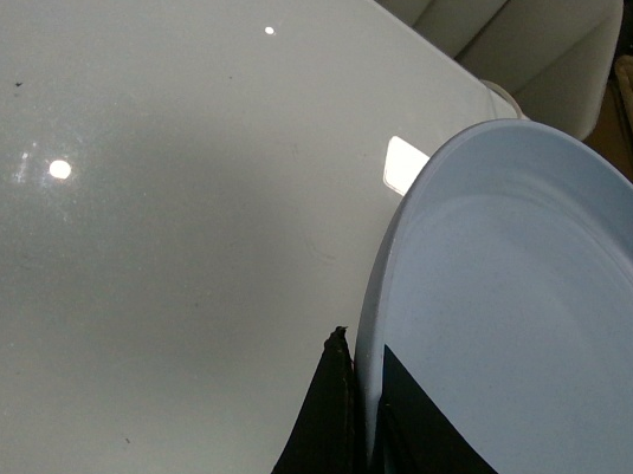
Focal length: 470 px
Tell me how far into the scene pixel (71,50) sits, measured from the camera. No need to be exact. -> Roughly 35 cm
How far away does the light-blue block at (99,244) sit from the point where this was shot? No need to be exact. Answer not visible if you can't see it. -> not visible
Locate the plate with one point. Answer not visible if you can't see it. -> (535,332)
